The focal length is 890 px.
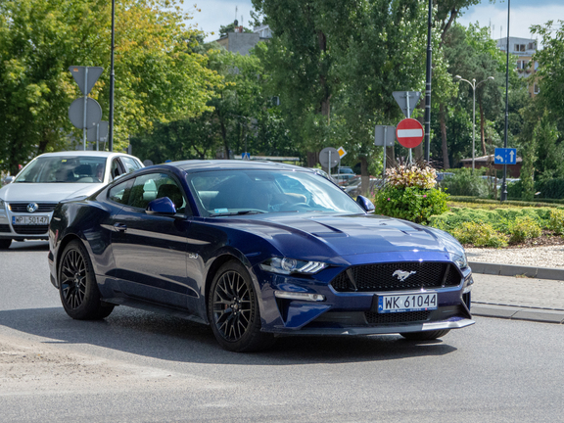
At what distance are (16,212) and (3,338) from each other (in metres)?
8.43

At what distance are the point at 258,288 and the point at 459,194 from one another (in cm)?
4034

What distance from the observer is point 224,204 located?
749 centimetres

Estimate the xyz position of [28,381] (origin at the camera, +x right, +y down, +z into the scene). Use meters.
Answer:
(-1.64, 1.10, 5.79)

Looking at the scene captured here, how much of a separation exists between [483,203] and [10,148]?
18.5 m

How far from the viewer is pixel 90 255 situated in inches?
335

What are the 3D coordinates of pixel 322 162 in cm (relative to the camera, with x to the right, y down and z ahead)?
(168, -204, 3683)

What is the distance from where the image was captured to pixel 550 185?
45693 millimetres

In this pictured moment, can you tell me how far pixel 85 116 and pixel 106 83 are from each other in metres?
14.3

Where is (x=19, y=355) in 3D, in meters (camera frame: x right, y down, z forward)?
(-1.93, 1.06, 6.58)

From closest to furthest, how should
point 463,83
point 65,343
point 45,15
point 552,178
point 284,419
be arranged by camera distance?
point 284,419, point 65,343, point 45,15, point 552,178, point 463,83

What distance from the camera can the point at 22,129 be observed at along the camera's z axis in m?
34.1

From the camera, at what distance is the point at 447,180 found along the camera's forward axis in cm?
4615

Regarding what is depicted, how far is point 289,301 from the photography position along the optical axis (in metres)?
6.43

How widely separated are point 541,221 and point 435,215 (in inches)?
105

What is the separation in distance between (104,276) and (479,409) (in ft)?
13.8

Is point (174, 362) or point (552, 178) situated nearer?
point (174, 362)

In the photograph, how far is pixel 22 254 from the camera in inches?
611

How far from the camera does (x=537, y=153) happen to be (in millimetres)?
49128

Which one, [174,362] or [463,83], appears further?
[463,83]

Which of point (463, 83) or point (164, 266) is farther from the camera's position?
point (463, 83)

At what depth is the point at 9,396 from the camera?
17.8ft

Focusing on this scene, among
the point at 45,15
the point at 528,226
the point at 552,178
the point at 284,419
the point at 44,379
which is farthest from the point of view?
the point at 552,178
